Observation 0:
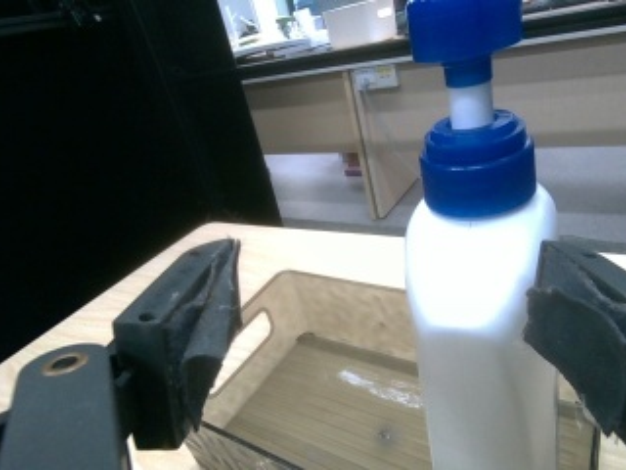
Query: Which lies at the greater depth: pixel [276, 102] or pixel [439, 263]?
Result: pixel [276, 102]
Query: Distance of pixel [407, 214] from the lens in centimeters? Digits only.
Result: 187.6
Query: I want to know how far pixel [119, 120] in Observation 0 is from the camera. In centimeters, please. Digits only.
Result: 139.8
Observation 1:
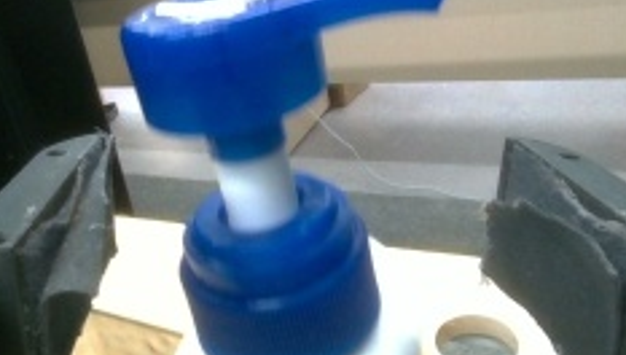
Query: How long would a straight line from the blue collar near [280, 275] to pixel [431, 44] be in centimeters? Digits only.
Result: 148.2
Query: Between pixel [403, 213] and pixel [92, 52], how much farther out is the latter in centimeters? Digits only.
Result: 25.1
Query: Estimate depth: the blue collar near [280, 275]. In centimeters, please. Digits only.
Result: 10.1
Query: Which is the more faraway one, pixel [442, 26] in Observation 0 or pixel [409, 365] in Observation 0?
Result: pixel [409, 365] in Observation 0
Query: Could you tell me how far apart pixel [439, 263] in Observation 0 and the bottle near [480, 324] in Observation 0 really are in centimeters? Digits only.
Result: 2.2
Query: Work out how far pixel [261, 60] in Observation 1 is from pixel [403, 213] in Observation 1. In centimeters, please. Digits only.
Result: 157.4
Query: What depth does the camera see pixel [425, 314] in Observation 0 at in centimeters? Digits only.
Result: 12.3
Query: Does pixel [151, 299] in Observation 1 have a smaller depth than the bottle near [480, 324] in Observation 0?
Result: No.
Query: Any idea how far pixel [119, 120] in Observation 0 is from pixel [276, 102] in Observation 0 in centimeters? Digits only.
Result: 68.7
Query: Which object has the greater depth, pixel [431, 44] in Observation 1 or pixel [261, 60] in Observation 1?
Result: pixel [431, 44] in Observation 1
